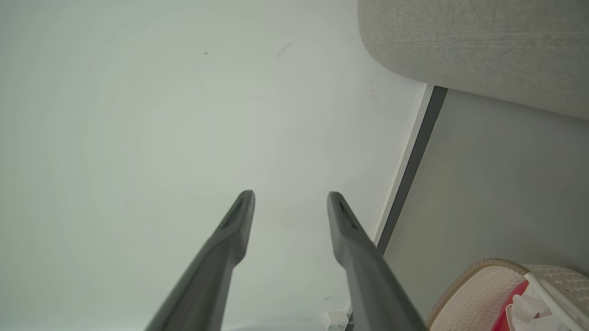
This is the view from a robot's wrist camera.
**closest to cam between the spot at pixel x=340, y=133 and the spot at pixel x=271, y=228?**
The spot at pixel x=340, y=133.

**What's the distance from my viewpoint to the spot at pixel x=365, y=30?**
33.5 centimeters.

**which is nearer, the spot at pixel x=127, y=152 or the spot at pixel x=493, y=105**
The spot at pixel x=493, y=105.

